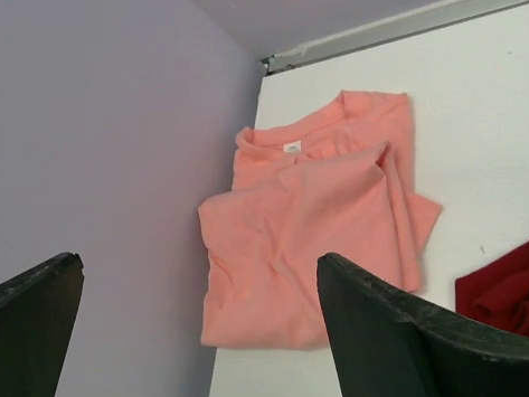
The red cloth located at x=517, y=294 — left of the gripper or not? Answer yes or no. no
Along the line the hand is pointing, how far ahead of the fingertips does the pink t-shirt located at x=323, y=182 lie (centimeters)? 21.9 cm
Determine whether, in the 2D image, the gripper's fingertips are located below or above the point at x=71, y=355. above
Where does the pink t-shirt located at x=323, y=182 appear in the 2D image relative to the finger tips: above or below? above
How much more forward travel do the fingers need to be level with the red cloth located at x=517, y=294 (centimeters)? 7.9 cm
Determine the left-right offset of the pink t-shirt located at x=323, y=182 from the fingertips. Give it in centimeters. right 11.8 cm
